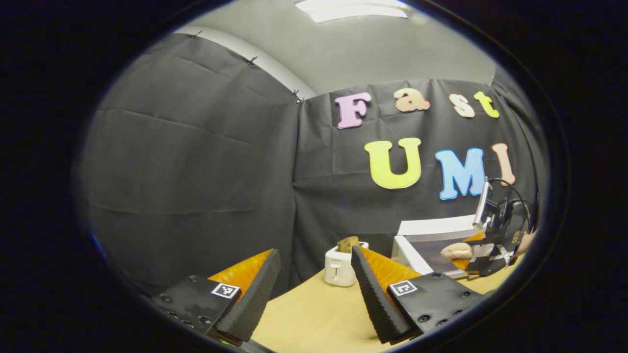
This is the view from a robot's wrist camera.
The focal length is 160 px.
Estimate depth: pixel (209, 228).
56 cm
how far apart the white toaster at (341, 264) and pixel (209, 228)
59 cm
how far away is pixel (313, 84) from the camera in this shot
247 cm
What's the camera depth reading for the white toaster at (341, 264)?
50 cm
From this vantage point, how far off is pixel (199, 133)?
57 cm
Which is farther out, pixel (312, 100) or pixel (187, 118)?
pixel (312, 100)
